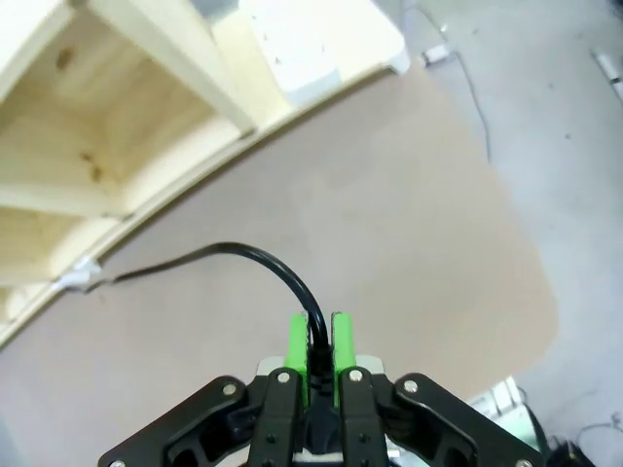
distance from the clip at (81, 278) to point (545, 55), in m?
~1.898 m
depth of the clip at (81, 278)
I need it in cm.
~49.3 cm
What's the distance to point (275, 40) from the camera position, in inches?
~14.4 in
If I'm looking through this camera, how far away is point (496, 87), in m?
~1.282 m
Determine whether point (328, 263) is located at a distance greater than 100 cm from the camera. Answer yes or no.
No
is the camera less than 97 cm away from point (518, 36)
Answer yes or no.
No
